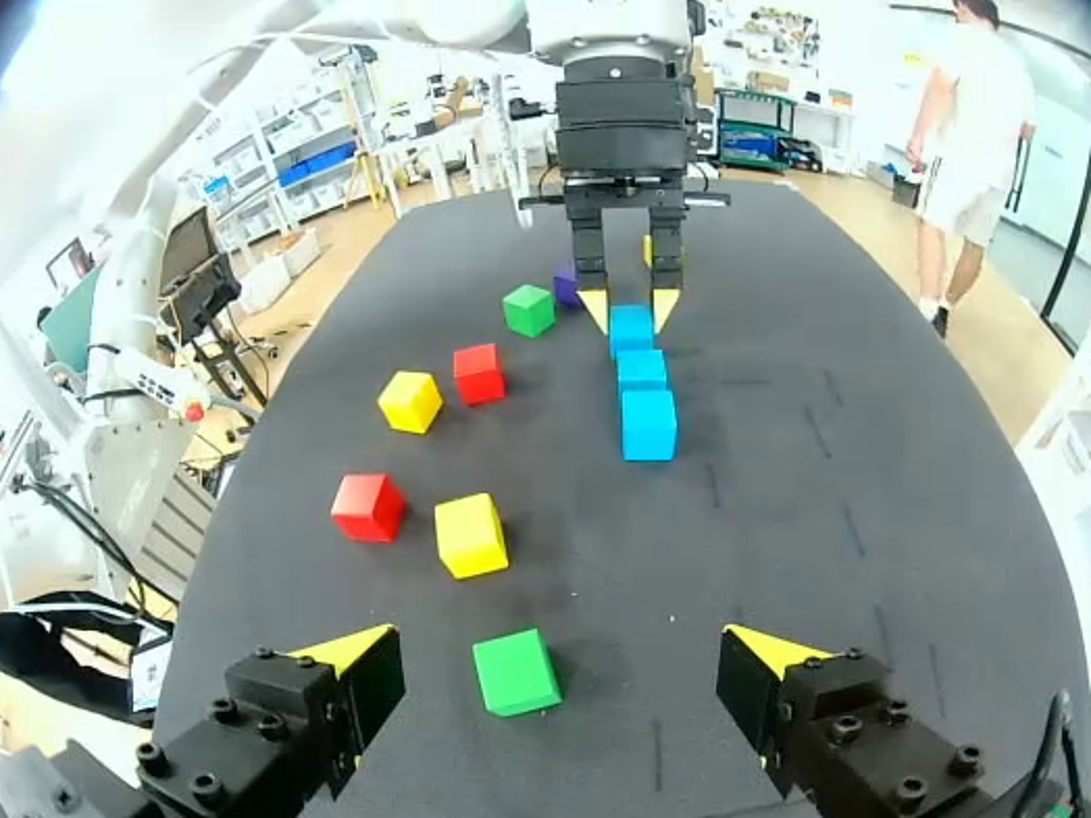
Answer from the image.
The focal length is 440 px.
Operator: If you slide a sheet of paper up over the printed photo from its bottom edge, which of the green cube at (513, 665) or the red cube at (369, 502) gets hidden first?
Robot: the green cube
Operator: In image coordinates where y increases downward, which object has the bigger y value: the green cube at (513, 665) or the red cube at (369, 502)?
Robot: the green cube
